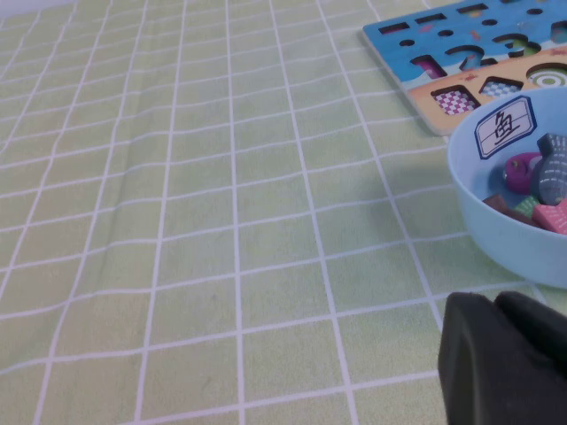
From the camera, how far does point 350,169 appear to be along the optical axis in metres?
0.356

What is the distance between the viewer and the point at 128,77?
521 mm

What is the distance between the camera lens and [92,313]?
0.987ft

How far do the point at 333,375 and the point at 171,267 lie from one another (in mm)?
122

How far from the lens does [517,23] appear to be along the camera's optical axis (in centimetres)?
44.9

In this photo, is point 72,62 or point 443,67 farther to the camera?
point 72,62

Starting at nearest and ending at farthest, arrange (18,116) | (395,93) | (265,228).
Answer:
(265,228) → (395,93) → (18,116)

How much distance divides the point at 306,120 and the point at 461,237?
163 millimetres

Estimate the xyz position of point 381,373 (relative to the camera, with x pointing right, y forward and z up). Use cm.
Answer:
(4.4, 24.3, -7.0)

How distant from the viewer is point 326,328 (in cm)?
26.6

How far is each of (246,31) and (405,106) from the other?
0.225 meters

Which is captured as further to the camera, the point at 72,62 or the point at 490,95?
the point at 72,62

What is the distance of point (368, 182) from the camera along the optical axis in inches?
13.50

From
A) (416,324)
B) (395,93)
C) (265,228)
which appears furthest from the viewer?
(395,93)

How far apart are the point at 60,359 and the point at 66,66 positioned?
0.384 m

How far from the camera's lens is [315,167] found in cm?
36.4

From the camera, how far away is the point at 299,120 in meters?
0.411

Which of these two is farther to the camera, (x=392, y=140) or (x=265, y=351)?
(x=392, y=140)

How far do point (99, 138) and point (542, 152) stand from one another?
1.081ft

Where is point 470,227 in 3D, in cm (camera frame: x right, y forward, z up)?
(9.4, 27.4, -0.5)

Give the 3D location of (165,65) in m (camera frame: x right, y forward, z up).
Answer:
(-0.115, 0.522, 0.147)

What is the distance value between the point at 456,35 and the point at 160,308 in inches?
12.98

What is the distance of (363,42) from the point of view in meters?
0.483
